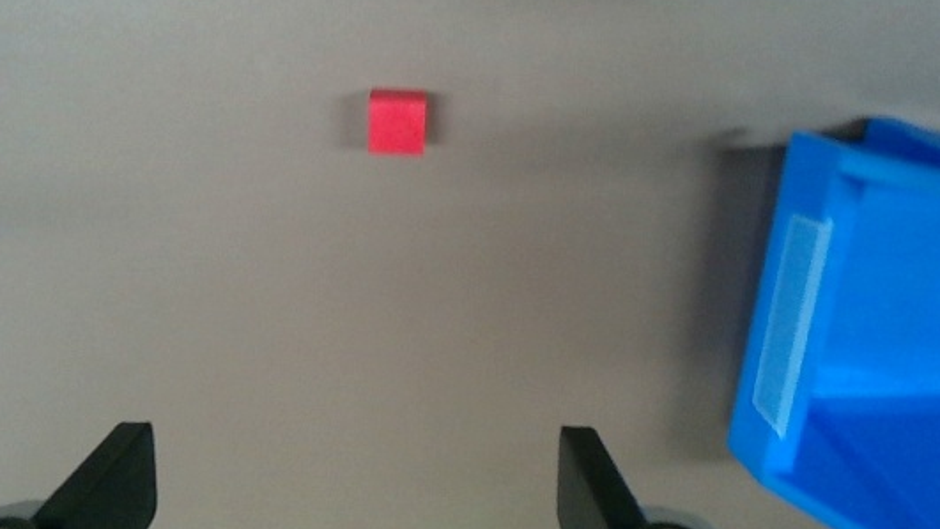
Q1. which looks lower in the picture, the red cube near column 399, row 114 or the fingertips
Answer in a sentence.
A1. In the picture, the fingertips appear lower than the red cube near column 399, row 114.

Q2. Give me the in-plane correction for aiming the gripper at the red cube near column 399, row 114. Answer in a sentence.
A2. Lining the jaws up with the red cube near column 399, row 114 requires a translation of 0.3 inches right and 3.9 inches up.

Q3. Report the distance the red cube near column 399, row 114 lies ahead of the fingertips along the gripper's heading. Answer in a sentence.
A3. The fingertips would come level with the red cube near column 399, row 114 after a forward move of 10.3 inches.

